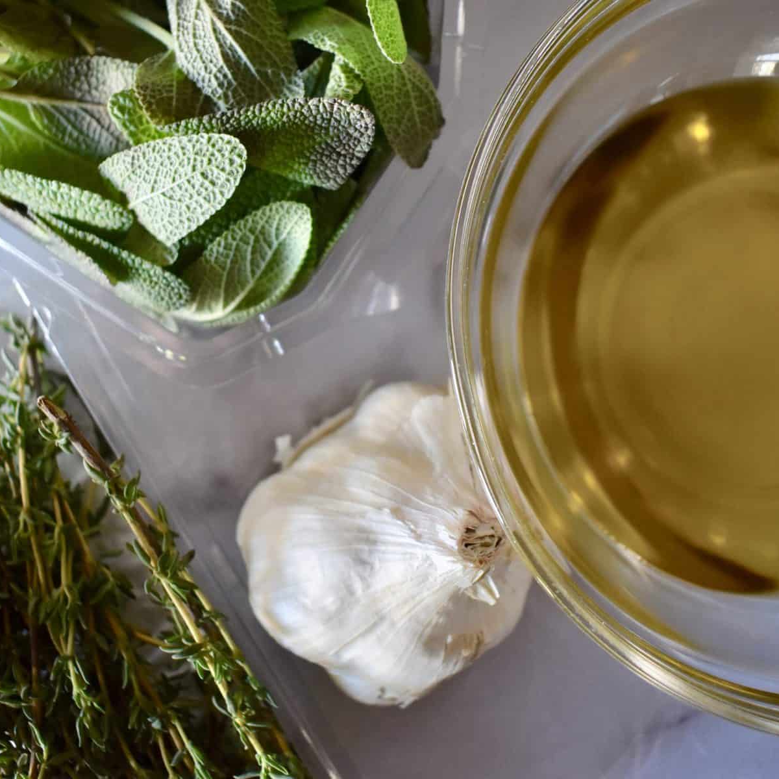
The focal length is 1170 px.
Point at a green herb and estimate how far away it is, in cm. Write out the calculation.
Pixel: (296, 137)
Edges: (171, 125), (371, 144)
Size in pixels = sqrt((371 - 171)^2 + (144 - 125)^2) = 201 px
True size: about 3.6 cm
Distance from the camera = focal length * true size / size in pixels = 1170 * 3.6 / 201 = 21.0 cm
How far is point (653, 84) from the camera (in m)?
0.23
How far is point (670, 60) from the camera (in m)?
0.23
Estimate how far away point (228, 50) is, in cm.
20.4
